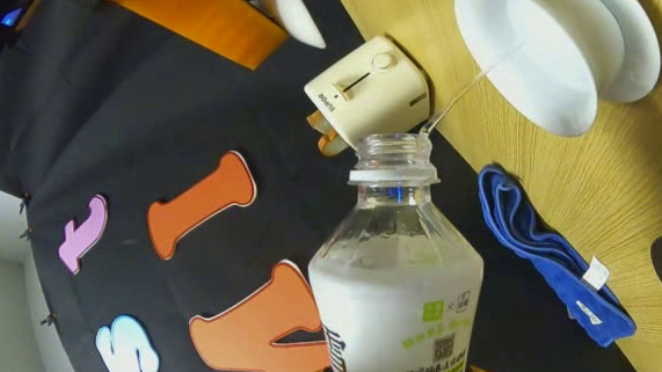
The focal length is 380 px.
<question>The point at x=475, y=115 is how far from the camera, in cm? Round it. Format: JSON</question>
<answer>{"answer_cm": 43}</answer>
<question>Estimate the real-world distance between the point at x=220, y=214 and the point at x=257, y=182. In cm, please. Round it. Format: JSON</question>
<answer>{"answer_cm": 12}</answer>
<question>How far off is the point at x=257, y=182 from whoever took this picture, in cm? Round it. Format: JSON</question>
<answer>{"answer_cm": 78}</answer>
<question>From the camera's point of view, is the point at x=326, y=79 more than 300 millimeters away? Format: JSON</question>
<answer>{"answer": true}</answer>
